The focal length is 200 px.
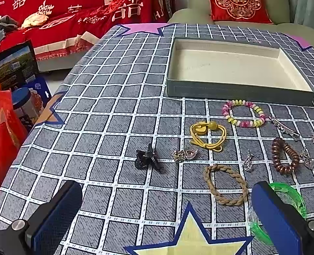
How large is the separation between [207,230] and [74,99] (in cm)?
32.3

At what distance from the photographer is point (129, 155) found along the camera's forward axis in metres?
0.274

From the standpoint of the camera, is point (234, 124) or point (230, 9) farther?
point (230, 9)

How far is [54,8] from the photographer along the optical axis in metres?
1.462

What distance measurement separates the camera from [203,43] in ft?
1.564

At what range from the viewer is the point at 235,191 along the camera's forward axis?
0.223 metres

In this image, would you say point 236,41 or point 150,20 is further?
point 150,20

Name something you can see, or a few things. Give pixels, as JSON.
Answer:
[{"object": "pastel bead bracelet", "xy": [244, 113]}, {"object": "brown coil tie", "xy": [284, 155]}, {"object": "braided tan bracelet", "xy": [226, 184]}, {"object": "green bangle", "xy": [291, 195]}]

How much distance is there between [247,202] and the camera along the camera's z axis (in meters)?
0.212

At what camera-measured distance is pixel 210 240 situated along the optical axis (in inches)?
7.28

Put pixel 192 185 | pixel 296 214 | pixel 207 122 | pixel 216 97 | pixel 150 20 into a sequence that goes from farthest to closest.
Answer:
pixel 150 20 > pixel 216 97 > pixel 207 122 > pixel 192 185 > pixel 296 214

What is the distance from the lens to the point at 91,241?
18.9 centimetres

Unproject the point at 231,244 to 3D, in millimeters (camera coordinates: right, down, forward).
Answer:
(77, 125, 179)

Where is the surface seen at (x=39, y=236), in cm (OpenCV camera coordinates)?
(-4.7, 4.3, 6.2)

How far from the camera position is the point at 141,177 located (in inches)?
9.74

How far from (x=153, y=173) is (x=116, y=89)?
0.202 meters

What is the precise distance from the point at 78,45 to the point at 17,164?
108.6cm

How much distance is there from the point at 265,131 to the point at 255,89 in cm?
8.0
